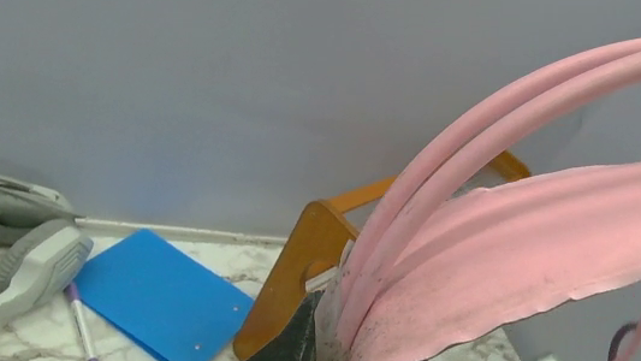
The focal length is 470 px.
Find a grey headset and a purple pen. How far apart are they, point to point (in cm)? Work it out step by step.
Grey headset: at (27, 218), depth ≈ 58.7 cm
Purple pen: at (72, 296), depth ≈ 61.0 cm
Difference in the image plane ≈ 11.0 cm
Depth difference = 61.0 - 58.7 = 2.3 cm
Distance = √(difference in the image plane² + depth difference²) = √(11.0² + 2.3²) = 11.2 cm
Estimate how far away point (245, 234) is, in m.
0.84
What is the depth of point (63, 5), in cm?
48.2
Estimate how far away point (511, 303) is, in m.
0.08
